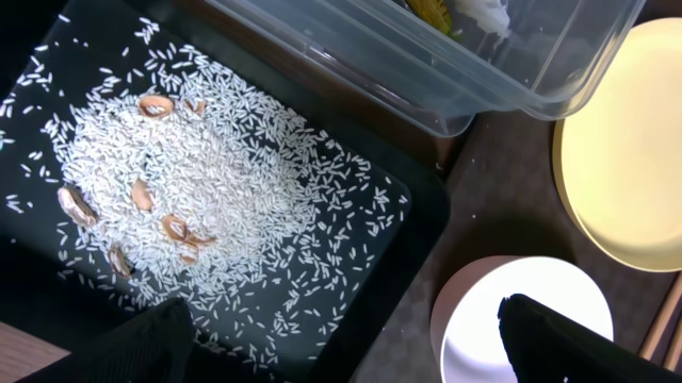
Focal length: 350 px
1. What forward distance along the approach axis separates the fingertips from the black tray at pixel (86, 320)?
Approx. 3.2 inches.
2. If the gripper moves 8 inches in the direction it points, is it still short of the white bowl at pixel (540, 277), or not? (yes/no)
No.
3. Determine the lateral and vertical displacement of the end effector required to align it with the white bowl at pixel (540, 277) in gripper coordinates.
Right 5.4 inches, then down 3.4 inches.
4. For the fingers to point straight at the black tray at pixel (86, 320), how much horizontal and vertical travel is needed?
Left 6.2 inches, then down 3.6 inches.
